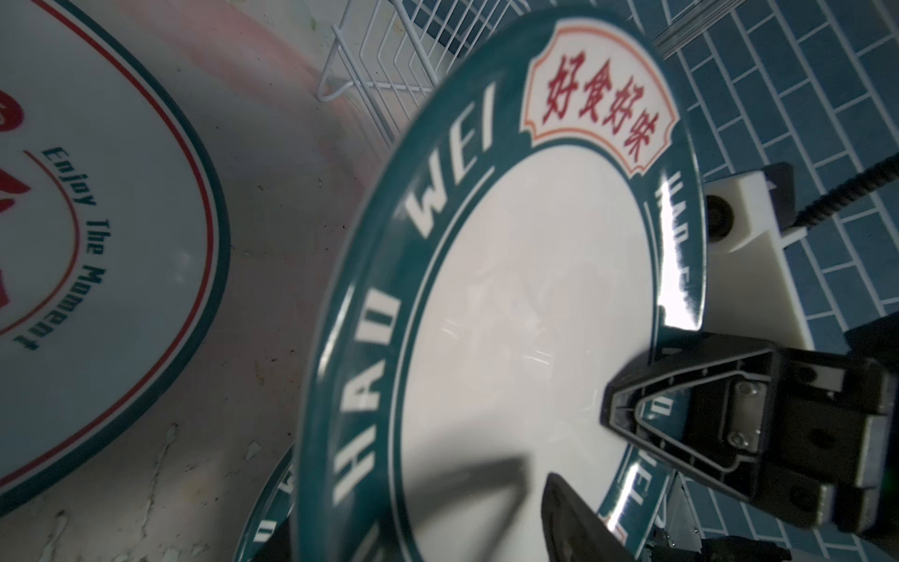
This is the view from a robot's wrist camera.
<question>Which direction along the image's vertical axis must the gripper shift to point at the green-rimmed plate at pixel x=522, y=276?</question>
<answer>up</answer>
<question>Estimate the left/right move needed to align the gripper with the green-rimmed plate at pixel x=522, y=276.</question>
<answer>right by 2.5 cm</answer>
